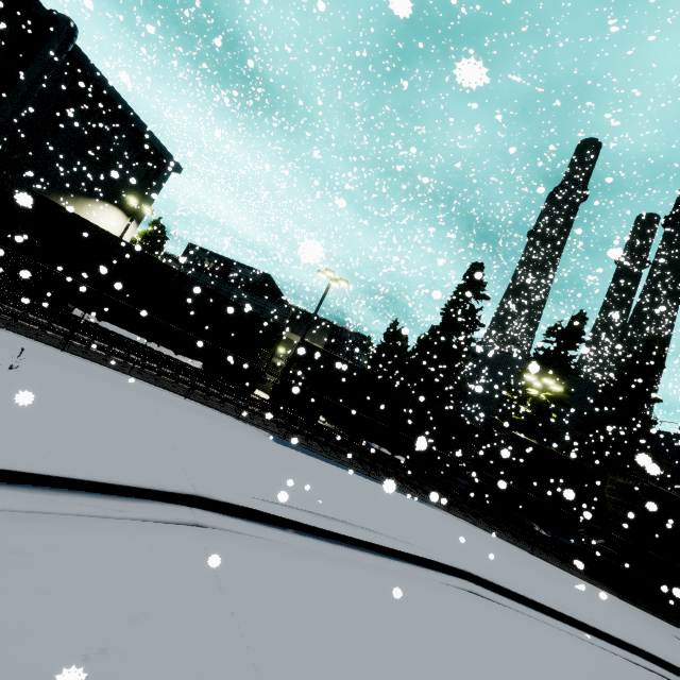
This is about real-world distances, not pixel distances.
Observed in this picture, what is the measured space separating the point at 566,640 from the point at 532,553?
867 centimetres

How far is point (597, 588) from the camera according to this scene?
44.2ft

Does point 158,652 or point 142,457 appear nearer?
point 158,652

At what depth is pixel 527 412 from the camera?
26.3 meters

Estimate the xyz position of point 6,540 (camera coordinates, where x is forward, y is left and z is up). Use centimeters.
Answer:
(317, 311, -187)

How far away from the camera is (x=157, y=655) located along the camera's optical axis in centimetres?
281

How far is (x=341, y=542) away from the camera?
21.9 ft

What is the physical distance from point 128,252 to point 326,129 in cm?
1291

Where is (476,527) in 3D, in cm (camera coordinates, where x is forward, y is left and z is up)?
(1497, -601, -826)

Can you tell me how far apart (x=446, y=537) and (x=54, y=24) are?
3521 centimetres

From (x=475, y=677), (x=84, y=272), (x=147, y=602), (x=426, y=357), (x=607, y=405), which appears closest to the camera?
(x=147, y=602)

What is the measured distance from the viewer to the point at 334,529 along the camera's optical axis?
6.40 m

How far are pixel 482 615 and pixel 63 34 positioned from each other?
35.0m

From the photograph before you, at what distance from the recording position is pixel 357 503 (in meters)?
9.01

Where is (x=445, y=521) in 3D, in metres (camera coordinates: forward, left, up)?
(12.18, -3.79, -6.49)

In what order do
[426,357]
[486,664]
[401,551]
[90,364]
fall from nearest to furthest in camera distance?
[486,664] → [401,551] → [90,364] → [426,357]

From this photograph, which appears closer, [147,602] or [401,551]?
[147,602]

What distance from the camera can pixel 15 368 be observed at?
652 centimetres

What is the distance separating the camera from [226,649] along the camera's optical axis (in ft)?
10.4

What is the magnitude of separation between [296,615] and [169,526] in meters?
2.02

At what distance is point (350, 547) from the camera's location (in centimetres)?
657

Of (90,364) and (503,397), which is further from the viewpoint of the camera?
(503,397)

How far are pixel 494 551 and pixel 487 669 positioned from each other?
726cm
